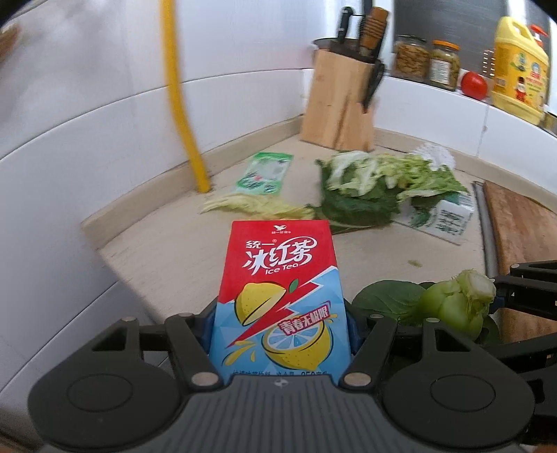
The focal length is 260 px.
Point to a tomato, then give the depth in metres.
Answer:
(472, 85), 0.368 metres

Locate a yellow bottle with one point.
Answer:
[518, 70]

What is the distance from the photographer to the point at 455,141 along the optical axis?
17.78 inches

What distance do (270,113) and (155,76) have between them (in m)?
0.293

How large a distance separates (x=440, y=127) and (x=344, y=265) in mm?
448

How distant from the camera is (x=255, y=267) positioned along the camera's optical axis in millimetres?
135

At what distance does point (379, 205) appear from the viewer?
0.277 m

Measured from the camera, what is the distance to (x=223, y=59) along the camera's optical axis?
35.9 cm

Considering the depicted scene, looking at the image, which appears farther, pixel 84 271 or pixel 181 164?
pixel 181 164

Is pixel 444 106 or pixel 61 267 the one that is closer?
pixel 61 267

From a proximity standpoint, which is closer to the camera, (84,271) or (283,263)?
(283,263)

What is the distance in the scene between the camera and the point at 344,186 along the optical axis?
29.2cm

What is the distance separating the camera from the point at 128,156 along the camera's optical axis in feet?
0.982

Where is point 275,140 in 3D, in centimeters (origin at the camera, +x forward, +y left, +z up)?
(55.1, 1.1, 22.1)

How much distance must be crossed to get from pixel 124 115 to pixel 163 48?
0.112m

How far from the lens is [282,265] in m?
0.135

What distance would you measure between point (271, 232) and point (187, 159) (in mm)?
301

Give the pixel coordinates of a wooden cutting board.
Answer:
[521, 230]

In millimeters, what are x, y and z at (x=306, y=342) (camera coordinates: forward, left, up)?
(104, -11, -44)

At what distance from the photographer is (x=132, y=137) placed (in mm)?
293
